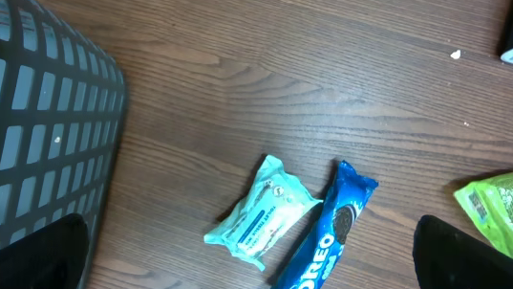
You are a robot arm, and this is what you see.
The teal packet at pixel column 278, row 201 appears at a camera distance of 357 millimeters.
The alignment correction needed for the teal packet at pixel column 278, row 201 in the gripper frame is 36 millimeters to the right and 166 millimeters down.
